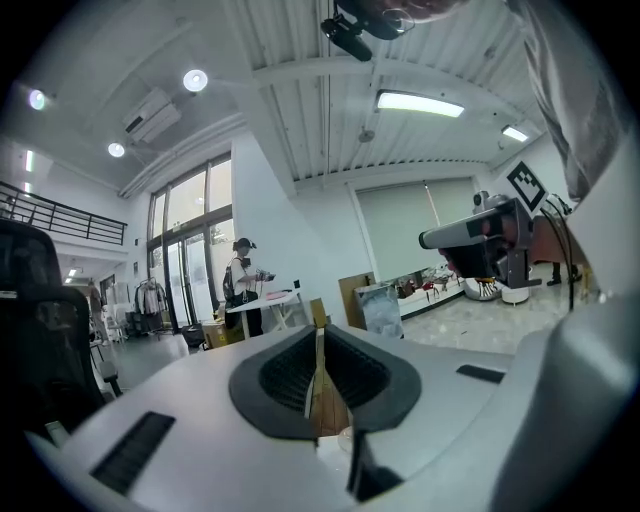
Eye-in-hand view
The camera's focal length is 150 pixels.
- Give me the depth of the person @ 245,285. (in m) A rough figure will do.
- roughly 1.7 m
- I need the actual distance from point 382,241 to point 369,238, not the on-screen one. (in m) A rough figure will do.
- roughly 0.3 m
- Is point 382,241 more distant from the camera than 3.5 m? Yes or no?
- no
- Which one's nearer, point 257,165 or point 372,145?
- point 372,145
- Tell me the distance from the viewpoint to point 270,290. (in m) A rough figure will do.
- roughly 2.5 m
